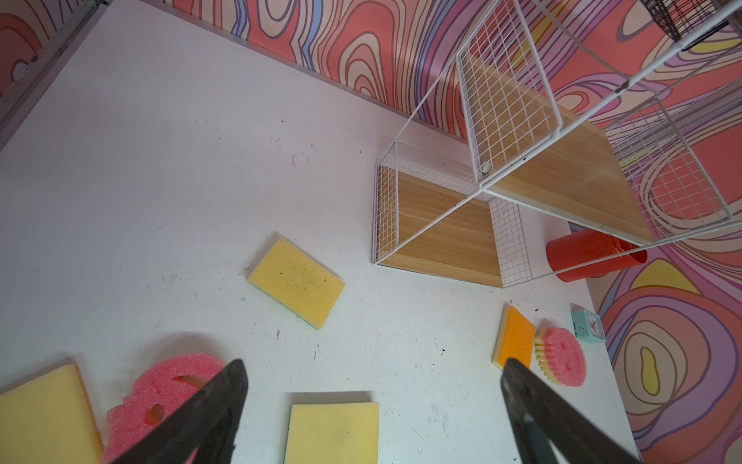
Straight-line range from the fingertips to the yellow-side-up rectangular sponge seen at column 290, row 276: 28.2 centimeters.
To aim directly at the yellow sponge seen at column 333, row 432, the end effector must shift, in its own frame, down.
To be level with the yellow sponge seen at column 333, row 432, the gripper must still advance 11.1 centimeters.
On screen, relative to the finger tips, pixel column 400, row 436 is lower.
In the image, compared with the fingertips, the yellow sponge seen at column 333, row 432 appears lower.
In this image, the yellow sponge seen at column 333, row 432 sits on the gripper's left.
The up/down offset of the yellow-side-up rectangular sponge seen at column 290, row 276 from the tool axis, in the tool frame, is 12.6 centimeters down.
